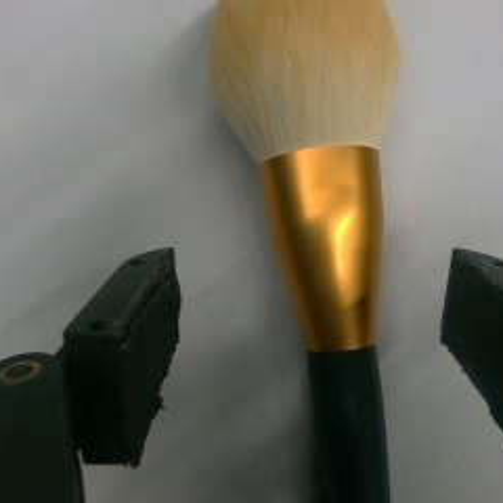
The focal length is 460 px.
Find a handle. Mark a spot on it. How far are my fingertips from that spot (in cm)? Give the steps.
Where the fingertips would meet: pixel (311, 281), depth: about 11.4 cm
Handle: pixel (344, 374), depth: about 10.7 cm
Forward = object depth - fingertip depth = 10.7 - 11.4 = -0.7 cm
Right of the fingertips: about 0.7 cm
Down from the fingertips: about 2.1 cm
Straight-line distance = sqrt(forward^2 + right^2 + down^2) = sqrt((-0.7)^2 + 0.7^2 + 2.1^2) = 2.3 cm
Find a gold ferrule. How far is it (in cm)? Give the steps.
Position in the image: (319, 181)
Edges: (318, 149), (334, 348)
Size in pixels = sqrt((334 - 318)^2 + (348 - 149)^2) = 200 px
Real size: about 4.6 cm
Depth = focal length * real size / size in pixels = 460 * 4.6 / 200 = 10.6 cm
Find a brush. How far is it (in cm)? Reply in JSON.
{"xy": [304, 53], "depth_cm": 9.8}
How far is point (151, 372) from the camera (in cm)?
7.8
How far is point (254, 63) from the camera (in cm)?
10.0
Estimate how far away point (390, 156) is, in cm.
12.8
